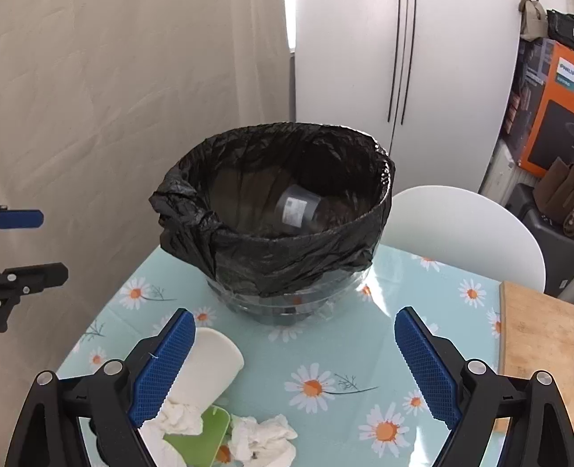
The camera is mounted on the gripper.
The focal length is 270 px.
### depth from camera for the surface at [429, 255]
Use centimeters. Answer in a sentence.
The surface at [429, 255] lies at roughly 47.1 cm from the camera.

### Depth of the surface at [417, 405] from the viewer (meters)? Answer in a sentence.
The surface at [417, 405] lies at roughly 0.254 m from the camera.

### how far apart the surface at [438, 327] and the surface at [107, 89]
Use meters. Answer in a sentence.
The 3D distance between the surface at [438, 327] and the surface at [107, 89] comes to 0.749 m.

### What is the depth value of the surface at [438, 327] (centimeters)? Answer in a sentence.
The surface at [438, 327] appears at a camera distance of 32.6 cm.

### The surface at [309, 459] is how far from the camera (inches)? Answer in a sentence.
The surface at [309, 459] has a depth from the camera of 8.7 in.

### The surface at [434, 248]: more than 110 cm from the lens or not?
No.

